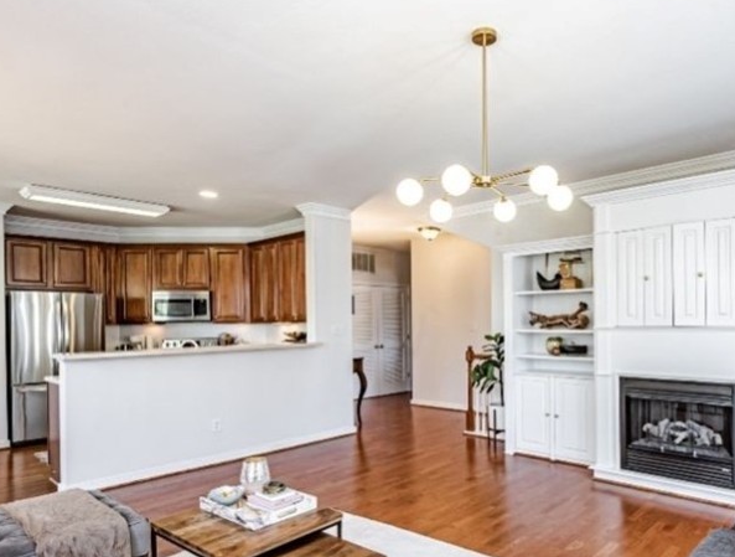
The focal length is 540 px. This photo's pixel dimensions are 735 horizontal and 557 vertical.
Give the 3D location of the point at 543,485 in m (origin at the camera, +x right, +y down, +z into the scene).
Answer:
(1.40, 1.65, 3.94)

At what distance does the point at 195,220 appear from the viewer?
7218 millimetres

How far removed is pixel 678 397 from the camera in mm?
3632

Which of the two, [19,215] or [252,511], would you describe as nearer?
[252,511]

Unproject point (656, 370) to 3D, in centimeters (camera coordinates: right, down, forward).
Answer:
(224, 71, 380)

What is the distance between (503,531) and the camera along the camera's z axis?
3.08 metres

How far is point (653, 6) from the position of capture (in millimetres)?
2261

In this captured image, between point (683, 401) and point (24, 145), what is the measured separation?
203 inches

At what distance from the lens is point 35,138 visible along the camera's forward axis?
427 cm

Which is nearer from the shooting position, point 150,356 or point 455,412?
point 150,356

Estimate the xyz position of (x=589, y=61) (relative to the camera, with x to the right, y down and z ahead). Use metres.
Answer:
(1.16, -1.11, 2.76)

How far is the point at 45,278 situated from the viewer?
22.6 ft

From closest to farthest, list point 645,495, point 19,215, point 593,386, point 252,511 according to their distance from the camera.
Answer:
point 252,511 → point 645,495 → point 593,386 → point 19,215

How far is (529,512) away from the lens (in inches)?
133

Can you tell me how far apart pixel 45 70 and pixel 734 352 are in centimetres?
448

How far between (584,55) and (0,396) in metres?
6.50

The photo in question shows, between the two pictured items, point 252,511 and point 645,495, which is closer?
point 252,511

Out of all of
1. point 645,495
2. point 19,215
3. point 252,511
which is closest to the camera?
point 252,511

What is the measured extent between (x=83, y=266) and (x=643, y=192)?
6.44 metres

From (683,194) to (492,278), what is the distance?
8.94 feet

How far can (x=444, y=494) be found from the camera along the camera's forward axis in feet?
12.7

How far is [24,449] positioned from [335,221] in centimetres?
405

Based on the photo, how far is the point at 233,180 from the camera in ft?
17.3
